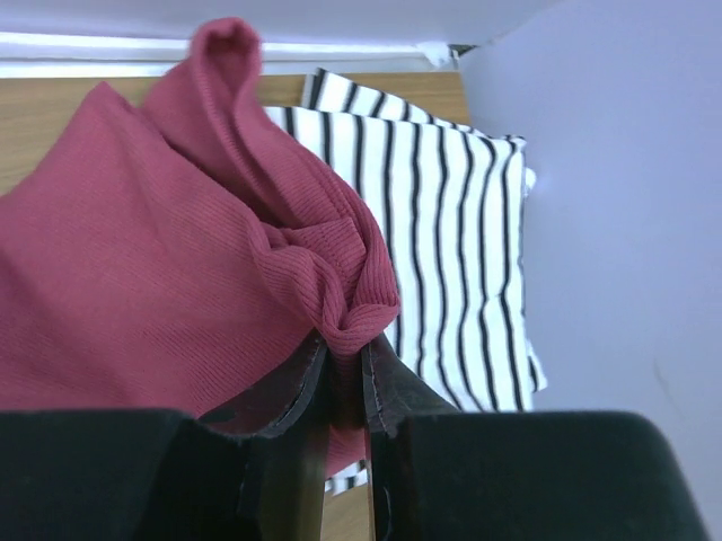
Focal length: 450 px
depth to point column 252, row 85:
16.3 cm.
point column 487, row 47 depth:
33.1 cm.
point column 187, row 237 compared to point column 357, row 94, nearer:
Point column 187, row 237.
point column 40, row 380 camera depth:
16.8 cm.
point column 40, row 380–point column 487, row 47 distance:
34.3 cm.
